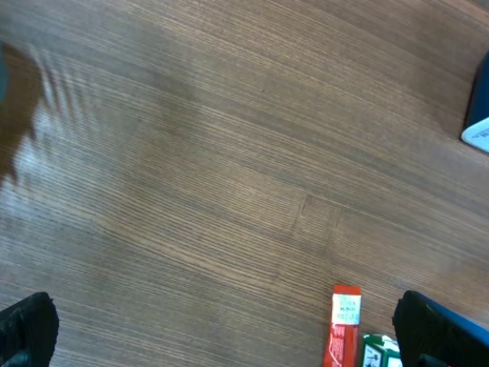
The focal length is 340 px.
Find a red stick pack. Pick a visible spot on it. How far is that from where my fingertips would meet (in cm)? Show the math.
Where the fingertips would meet: at (224, 311), depth ≈ 9.5 cm
Red stick pack: at (345, 321), depth ≈ 30.2 cm
Ahead = object depth - fingertip depth = 30.2 - 9.5 = 20.7 cm
Right of the fingertips ≈ 10.5 cm
Down from the fingertips ≈ 8.3 cm
Straight-line distance = sqrt(ahead^2 + right^2 + down^2) = sqrt(20.7^2 + 10.5^2 + 8.3^2) = 24.7 cm
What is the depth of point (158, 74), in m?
0.308
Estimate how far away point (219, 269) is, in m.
0.295
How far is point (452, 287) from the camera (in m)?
0.332
